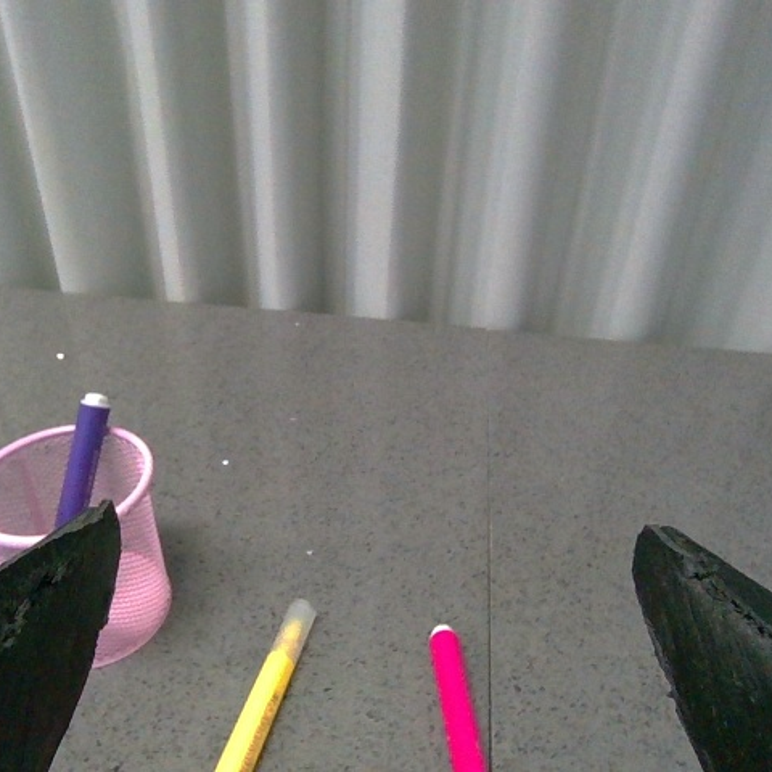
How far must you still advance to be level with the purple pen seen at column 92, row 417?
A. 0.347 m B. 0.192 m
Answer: B
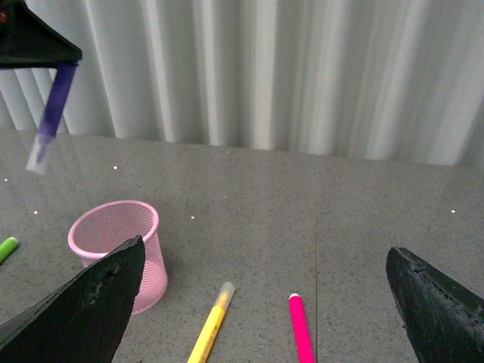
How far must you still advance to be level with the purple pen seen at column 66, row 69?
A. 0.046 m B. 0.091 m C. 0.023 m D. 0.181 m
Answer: D
